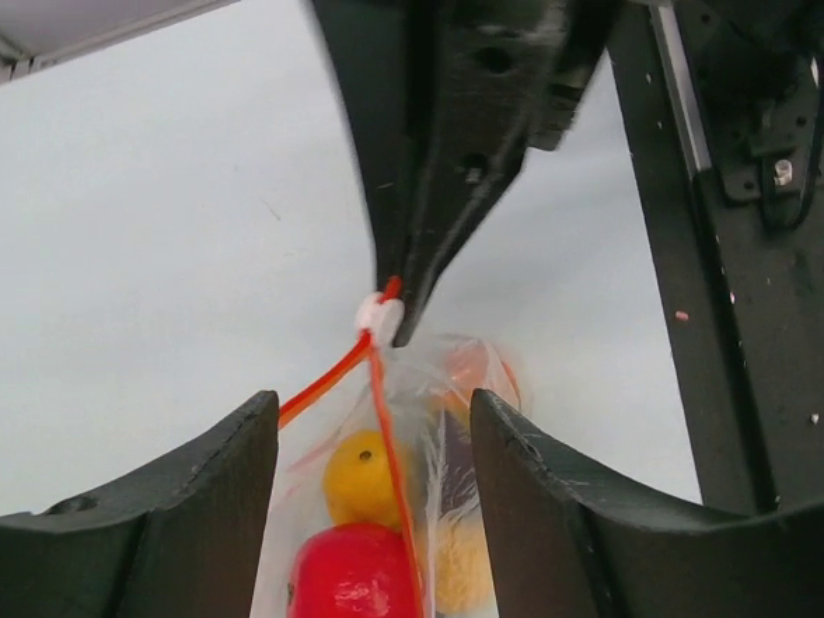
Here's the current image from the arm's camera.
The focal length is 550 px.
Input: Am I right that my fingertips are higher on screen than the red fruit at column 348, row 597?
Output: yes
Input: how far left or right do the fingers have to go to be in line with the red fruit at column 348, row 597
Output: left 0.5 inches
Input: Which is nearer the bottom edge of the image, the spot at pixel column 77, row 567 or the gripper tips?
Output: the spot at pixel column 77, row 567
